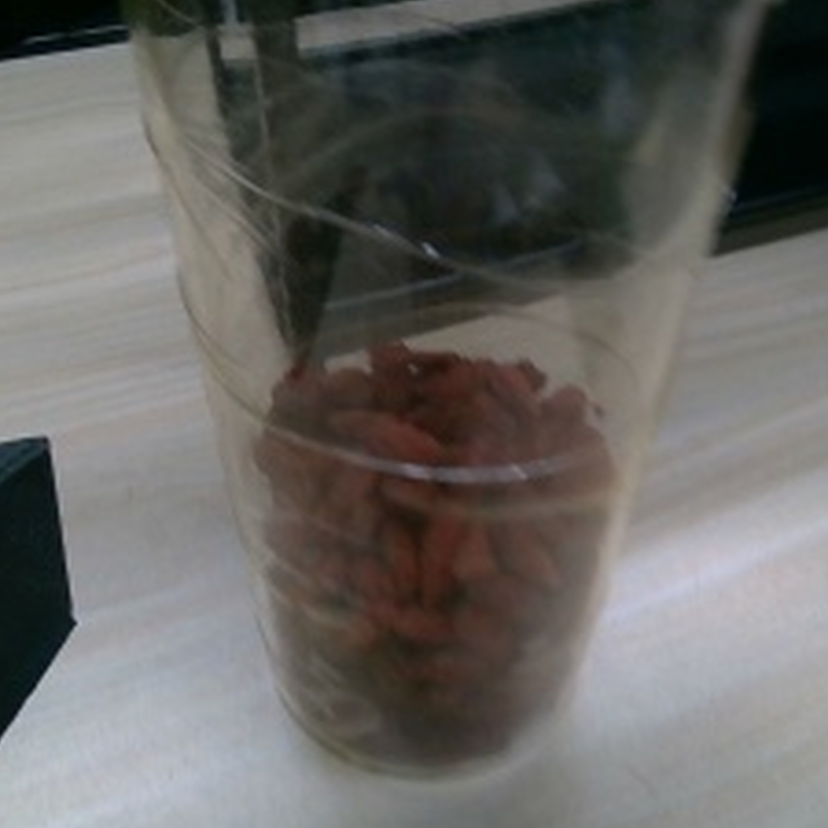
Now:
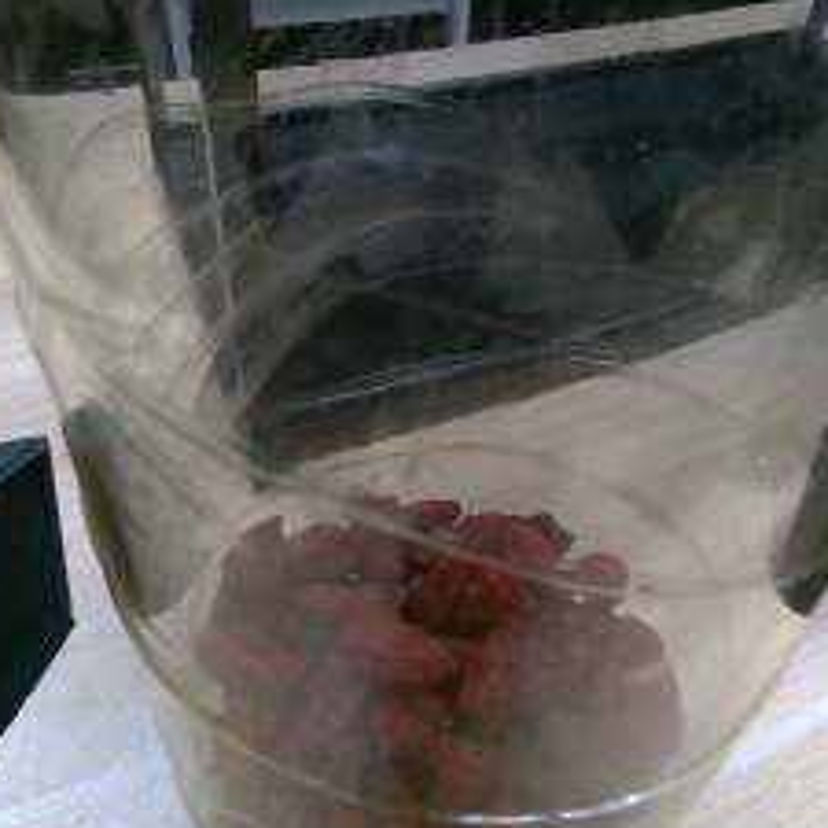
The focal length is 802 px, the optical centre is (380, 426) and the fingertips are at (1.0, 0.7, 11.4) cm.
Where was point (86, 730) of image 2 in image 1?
[162, 553]
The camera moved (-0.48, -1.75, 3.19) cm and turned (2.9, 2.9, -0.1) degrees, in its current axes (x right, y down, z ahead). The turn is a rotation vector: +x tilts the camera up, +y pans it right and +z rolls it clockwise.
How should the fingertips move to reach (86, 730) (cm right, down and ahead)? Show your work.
Match in image 1: (162, 553)
Lens distortion: small
Corrected for the turn = (162, 553) rotated by (-2.9, -2.9, 0.1) degrees = (115, 597)
Shift in y = 597 - 730 = -133 px
Pixels from centre = 597 - 426 = 171 px
Depth = (focal length * move down - pixels from centre * move ahead) / shift = (802 * (-1.75) - 171 * 3.19) / (-133) = (-1403.5 - 545.49) / (-133) = -1948.99 / (-133) = 14.7 cm
Right of the camera = (x - centre x) * depth / focal length = (86 - 380) * 14.7 / 802 = -5.4 cm
Down from the camera = (y - centre y) * depth / focal length = (730 - 426) * 14.7 / 802 = 5.6 cm
Offset = (right, down, depth) - fingertips = (-5.4, 5.6, 14.7) - (1.0, 0.7, 11.4) = (-6.4, 4.9, 3.3) cm
Between the fingers? no
